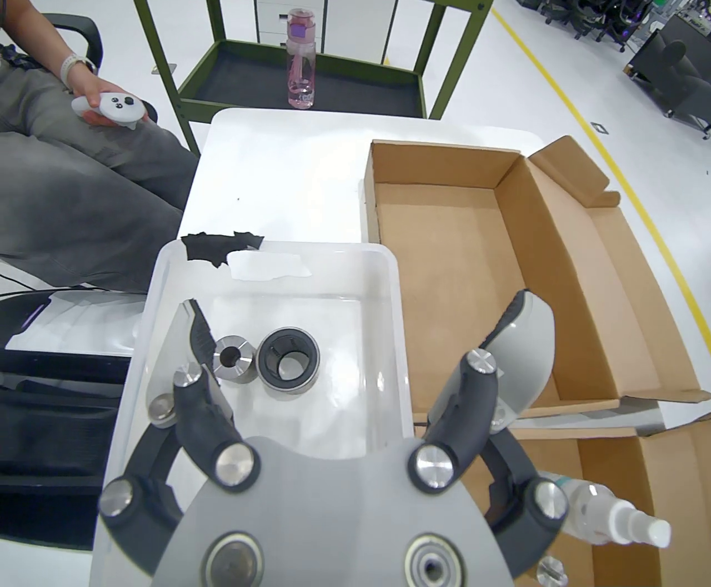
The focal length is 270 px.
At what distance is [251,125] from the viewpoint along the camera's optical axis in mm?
430

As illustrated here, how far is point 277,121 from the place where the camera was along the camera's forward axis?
0.438 m

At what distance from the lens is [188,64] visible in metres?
1.594

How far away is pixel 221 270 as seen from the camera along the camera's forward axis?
0.259m

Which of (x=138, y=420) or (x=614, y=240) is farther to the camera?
(x=614, y=240)

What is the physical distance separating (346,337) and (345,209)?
181 mm

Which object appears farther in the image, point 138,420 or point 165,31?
point 165,31

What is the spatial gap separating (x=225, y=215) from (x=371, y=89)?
75.6 centimetres

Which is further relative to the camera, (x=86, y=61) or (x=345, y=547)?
(x=86, y=61)

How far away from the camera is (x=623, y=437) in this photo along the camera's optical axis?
220 mm

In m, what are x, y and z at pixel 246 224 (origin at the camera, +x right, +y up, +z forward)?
(-0.131, 0.079, 0.351)

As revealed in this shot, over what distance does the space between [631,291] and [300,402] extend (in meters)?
0.508

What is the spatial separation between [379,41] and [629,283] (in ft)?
6.057

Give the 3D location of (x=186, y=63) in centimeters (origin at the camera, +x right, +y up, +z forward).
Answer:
(-100.4, 141.5, 160.1)

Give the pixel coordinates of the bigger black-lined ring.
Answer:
(290,360)

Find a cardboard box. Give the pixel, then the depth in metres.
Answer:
(461, 250), 0.353 metres

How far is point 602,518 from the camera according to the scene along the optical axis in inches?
5.74

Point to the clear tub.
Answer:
[391,289]

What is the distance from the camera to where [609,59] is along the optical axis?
2.489 metres

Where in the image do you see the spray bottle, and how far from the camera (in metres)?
(611, 514), 0.143 metres

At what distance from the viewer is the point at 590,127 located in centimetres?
172.6

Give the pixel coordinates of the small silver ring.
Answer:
(236, 359)
